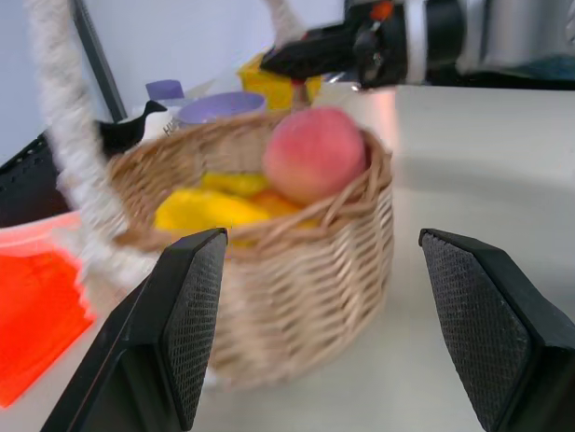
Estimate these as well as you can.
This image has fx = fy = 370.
depth to the spot at (300,160) - 219 millimeters
distance from camera to the spot at (463,60) - 240 millimeters
viewer distance to the spot at (25,176) - 343 millimeters
the spot at (191,397) distance from lens - 72 millimeters
